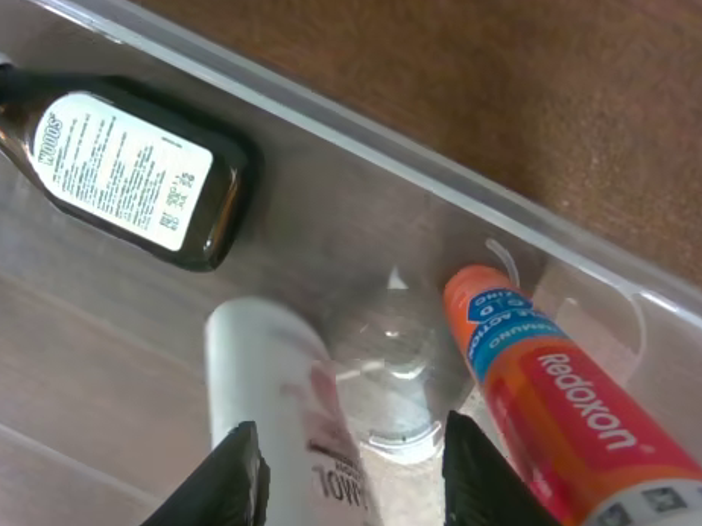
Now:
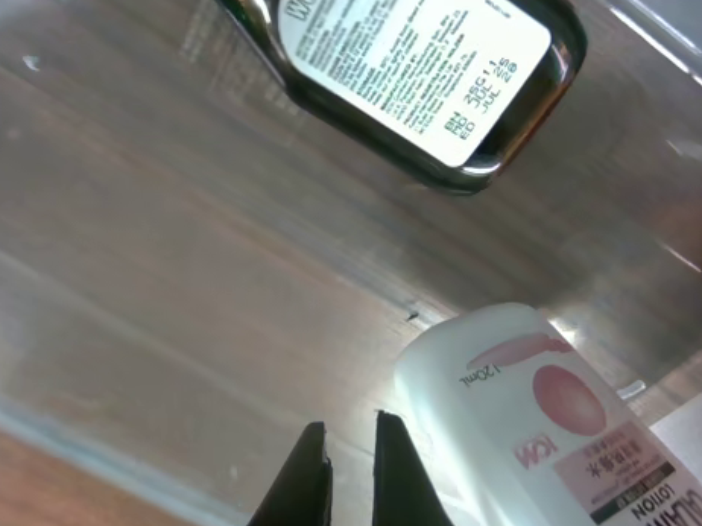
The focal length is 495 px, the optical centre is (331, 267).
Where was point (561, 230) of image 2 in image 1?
[324, 294]
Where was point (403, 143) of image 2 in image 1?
[138, 238]
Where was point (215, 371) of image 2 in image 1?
[83, 453]
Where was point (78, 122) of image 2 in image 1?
out of view
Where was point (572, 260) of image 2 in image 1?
[341, 318]
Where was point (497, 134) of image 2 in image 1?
[197, 224]
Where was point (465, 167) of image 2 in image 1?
[185, 250]
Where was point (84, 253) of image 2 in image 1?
out of view
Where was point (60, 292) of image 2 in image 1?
out of view
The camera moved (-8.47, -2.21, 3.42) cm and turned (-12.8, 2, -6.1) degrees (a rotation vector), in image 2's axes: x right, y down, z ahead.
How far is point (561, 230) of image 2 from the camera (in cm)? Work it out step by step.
In image 1: (324, 294)
Lens distortion: small
With the camera's turn undone = (324, 294) rotated by (12.8, -2, 6.1) degrees = (310, 181)
Shift in x = 310 - 561 = -251 px
Pixels from centre = 310 - 331 = -21 px
Depth = (focal length * move right - pixels from centre * move ahead) / shift = (495 * (-8.47) - (-21) * 3.42) / (-251) = (-4192.65 - (-71.82)) / (-251) = -4120.83 / (-251) = 16.4 cm
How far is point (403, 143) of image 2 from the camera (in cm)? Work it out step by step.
In image 1: (138, 238)
Lens distortion: small
With the camera's turn undone = (138, 238) rotated by (12.8, -2, 6.1) degrees = (119, 100)
Shift in x = 119 - 403 = -284 px
Pixels from centre = 119 - 331 = -212 px
Depth = (focal length * move right - pixels from centre * move ahead) / shift = (495 * (-8.47) - (-212) * 3.42) / (-284) = (-4192.65 - (-725.04)) / (-284) = -3467.61 / (-284) = 12.2 cm
